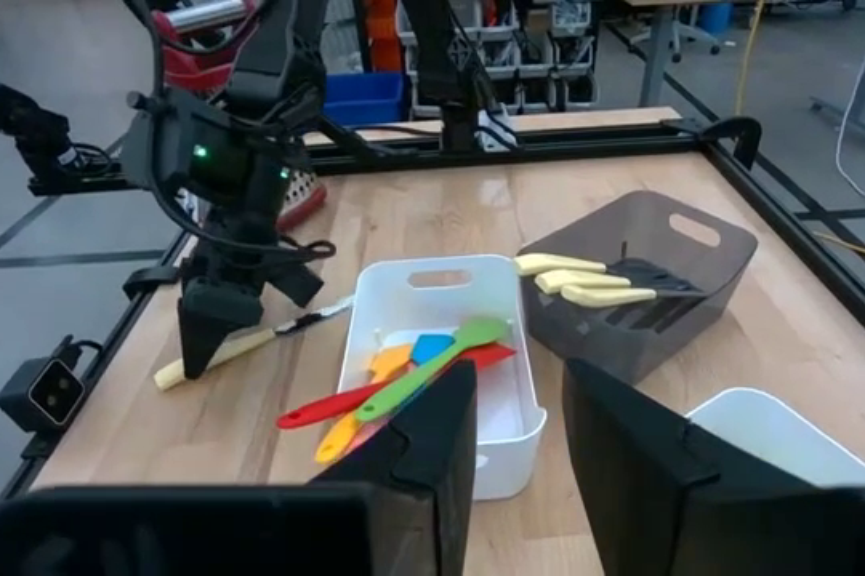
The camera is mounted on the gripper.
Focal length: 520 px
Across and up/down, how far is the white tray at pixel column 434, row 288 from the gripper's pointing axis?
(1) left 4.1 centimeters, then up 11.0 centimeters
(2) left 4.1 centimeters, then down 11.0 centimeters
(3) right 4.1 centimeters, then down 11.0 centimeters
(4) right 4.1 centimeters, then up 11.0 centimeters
2

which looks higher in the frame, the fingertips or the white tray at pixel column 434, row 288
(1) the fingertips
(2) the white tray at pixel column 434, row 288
2

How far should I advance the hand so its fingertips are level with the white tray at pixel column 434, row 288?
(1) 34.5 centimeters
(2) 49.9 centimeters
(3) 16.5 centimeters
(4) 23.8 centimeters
1

